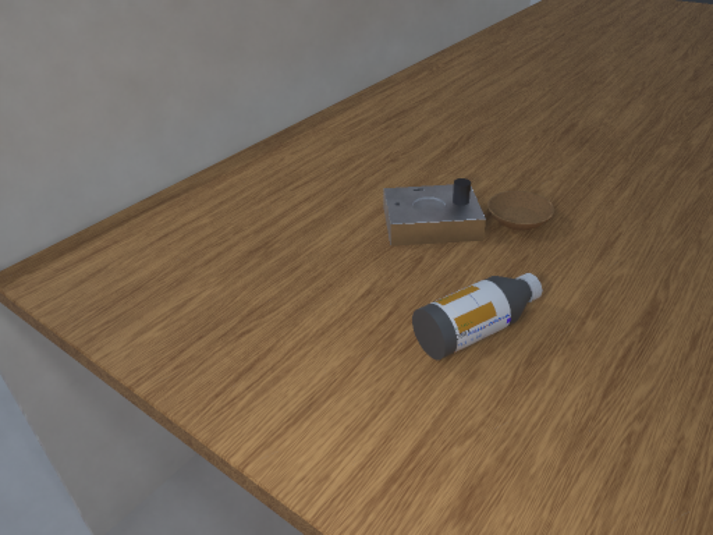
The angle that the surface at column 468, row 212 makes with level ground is 2 degrees.
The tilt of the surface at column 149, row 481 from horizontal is 90 degrees.
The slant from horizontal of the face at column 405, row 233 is 90 degrees.
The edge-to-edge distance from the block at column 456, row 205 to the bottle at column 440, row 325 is 4.7 inches.
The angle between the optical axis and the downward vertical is 53 degrees.
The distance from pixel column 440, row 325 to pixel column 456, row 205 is 10.1 inches.
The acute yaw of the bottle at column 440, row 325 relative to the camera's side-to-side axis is 31 degrees.
